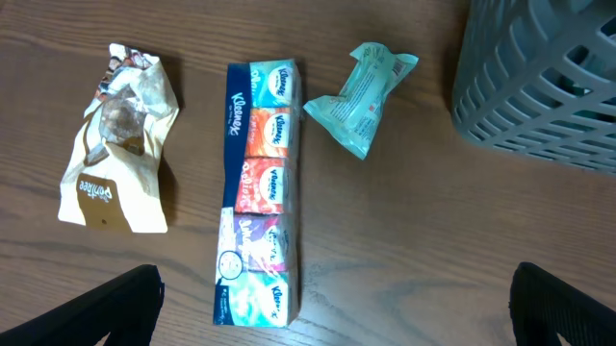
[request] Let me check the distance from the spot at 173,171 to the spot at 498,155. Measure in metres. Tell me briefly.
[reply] Between the spot at 173,171 and the spot at 498,155, the distance is 0.376 m.
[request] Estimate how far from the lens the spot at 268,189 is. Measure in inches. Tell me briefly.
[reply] The spot at 268,189 has a depth from the camera of 11.8 in.
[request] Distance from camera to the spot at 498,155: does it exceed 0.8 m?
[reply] Nope.
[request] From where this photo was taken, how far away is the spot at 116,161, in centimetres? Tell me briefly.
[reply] Along the camera's viewing axis, the spot at 116,161 is 33.2 cm out.
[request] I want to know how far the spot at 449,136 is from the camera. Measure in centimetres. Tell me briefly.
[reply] Looking through the camera, the spot at 449,136 is about 35.2 cm away.
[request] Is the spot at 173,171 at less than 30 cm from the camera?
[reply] Nope.
